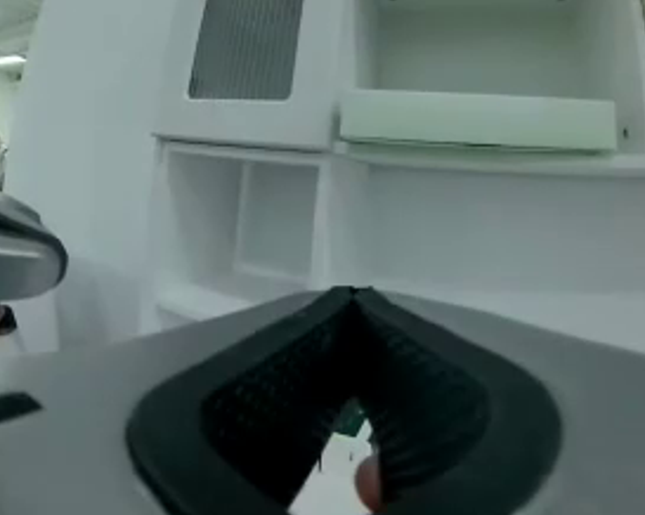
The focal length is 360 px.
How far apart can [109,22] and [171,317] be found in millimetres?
932

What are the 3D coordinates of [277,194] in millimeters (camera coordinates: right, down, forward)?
(-93, -125, 732)

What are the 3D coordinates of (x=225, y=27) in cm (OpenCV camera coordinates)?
(-15.6, -33.3, 45.1)

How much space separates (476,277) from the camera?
640mm

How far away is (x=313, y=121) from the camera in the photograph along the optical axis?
1.388 feet

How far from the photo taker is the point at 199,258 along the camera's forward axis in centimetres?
66.5

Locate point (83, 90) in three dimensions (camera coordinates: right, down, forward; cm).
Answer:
(-76.8, -45.7, 93.3)

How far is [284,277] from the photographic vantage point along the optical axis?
0.758 metres

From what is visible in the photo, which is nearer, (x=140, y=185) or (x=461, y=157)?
(x=461, y=157)

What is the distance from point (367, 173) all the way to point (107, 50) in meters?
0.900

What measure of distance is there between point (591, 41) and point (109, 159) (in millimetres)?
1168

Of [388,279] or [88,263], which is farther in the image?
[88,263]

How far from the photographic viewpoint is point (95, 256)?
3.232 ft

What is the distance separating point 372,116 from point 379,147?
0.049 metres

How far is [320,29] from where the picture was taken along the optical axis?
39.7cm

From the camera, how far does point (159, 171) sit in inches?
20.99

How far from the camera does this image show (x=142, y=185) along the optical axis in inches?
34.63

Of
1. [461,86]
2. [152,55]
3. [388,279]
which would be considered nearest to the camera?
[461,86]

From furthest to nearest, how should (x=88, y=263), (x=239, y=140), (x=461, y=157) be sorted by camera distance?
(x=88, y=263) → (x=239, y=140) → (x=461, y=157)

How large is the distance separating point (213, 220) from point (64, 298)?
2.465 feet

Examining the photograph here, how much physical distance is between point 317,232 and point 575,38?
1.913 ft

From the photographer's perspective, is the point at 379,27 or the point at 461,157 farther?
the point at 379,27

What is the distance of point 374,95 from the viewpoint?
0.366 m
